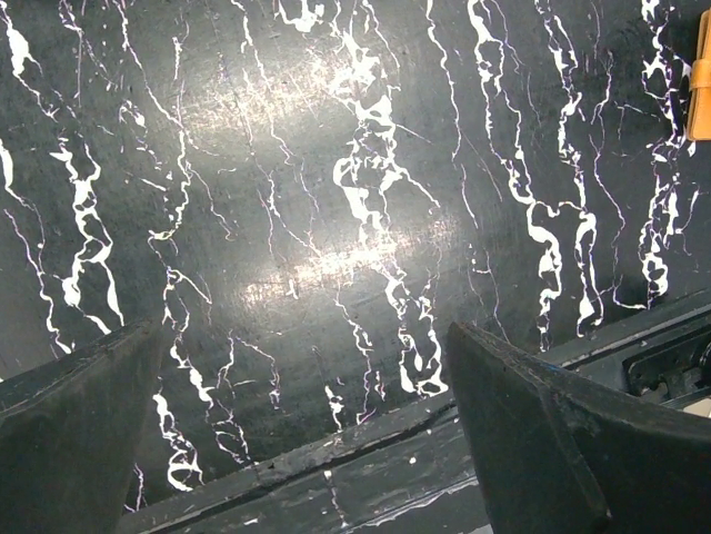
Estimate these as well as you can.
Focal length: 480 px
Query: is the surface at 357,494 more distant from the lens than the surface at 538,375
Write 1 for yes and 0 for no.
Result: 1
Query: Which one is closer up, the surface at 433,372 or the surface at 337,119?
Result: the surface at 337,119
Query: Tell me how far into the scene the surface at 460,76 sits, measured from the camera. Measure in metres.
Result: 0.377 metres
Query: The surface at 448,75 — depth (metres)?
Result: 0.374 metres
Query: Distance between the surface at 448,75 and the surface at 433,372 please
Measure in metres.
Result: 0.240 metres
